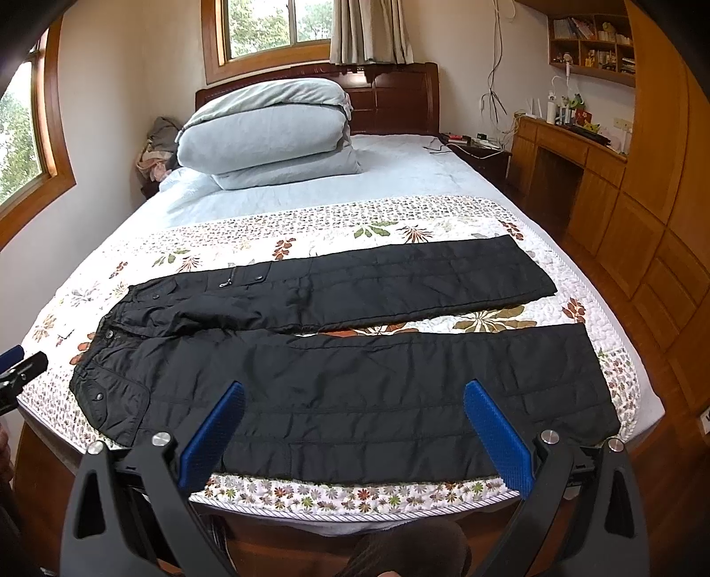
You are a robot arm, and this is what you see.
Between the surface at <563, 381> and the surface at <369, 77>, the one more in the foreground is the surface at <563, 381>.
Between the surface at <542, 268> and the surface at <484, 172>, the one more in the foreground is the surface at <542, 268>.
Between the surface at <535, 207> and the surface at <174, 330>, the one more in the foreground is the surface at <174, 330>.
The photo places the surface at <366, 235> at a depth of 63.8 centimetres.
Going straight from the surface at <484, 172> to the surface at <535, 207> covers 54.9 centimetres.
The distance of the surface at <369, 77> from the surface at <542, 268> is about 184.4 centimetres.
